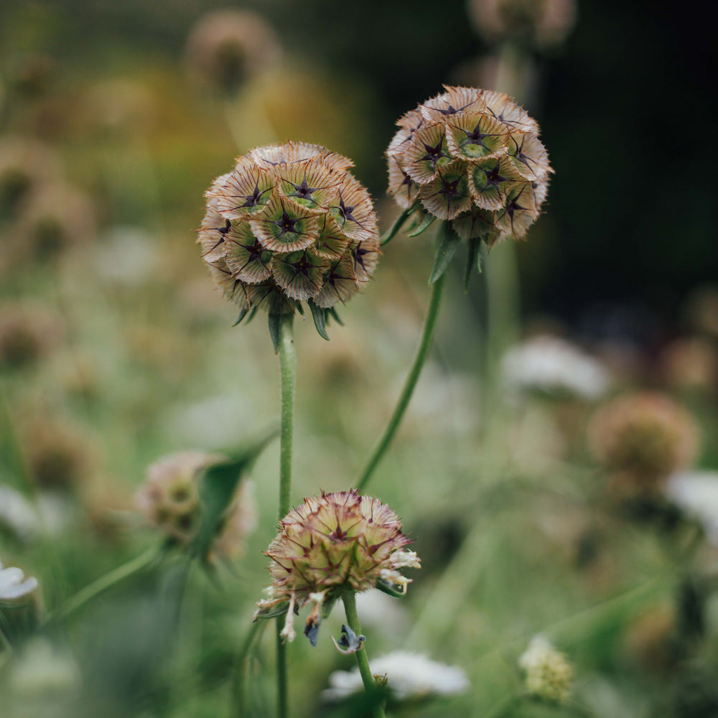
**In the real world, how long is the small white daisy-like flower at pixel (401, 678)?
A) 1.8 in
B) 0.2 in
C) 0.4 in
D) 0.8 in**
A) 1.8 in

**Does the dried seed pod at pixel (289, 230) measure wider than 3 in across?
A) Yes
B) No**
B) No

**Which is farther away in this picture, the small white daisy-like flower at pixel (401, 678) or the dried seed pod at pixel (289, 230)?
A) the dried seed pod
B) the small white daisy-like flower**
B) the small white daisy-like flower

